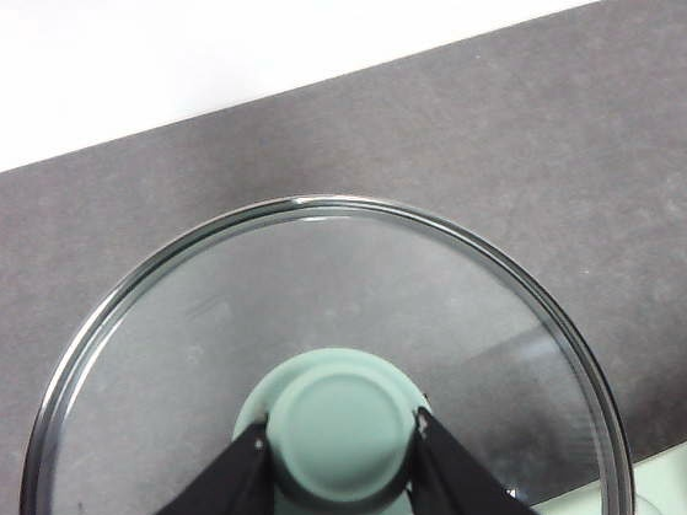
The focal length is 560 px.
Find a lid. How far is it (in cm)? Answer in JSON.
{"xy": [411, 316], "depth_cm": 37.2}
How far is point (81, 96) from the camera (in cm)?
42.8
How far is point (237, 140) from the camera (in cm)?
46.3
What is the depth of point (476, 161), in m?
0.46
